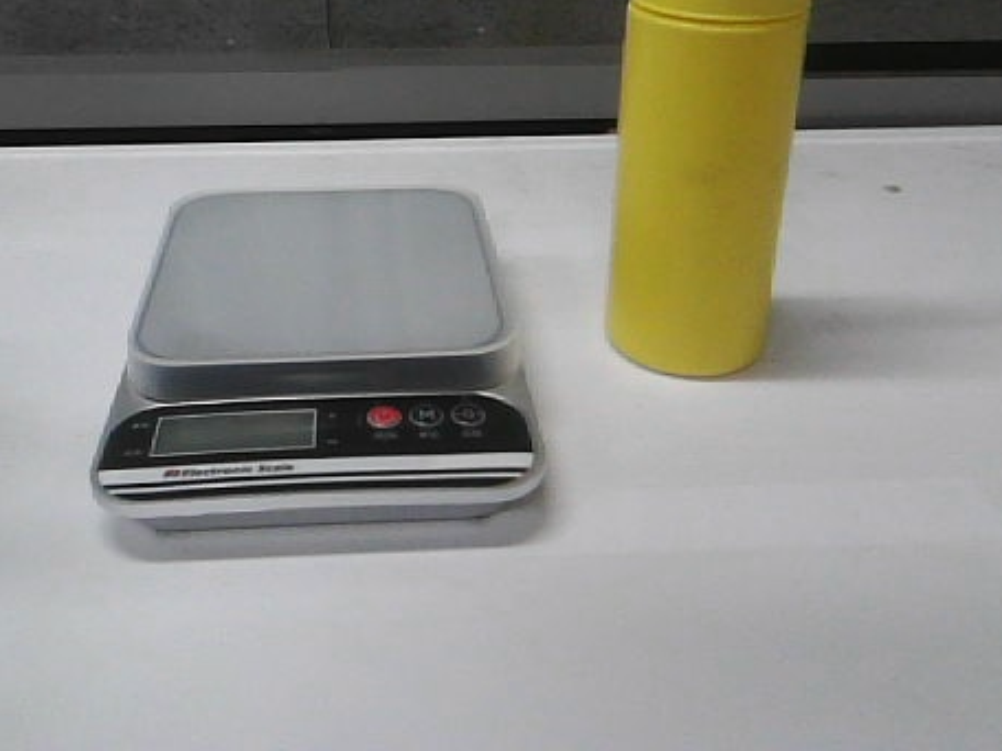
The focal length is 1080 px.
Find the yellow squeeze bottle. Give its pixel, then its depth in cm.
(721, 5), 36.8 cm
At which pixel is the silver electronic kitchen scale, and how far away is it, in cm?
(319, 387), 37.9 cm
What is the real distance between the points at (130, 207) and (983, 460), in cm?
40.9
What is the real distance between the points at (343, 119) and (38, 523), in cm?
37.6
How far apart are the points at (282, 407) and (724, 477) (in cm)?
15.3
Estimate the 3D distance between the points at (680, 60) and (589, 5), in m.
0.259
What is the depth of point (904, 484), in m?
0.361
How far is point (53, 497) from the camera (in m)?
0.364
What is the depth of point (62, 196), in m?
0.588
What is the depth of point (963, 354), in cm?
43.2
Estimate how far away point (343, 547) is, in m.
0.340
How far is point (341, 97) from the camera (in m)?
0.673
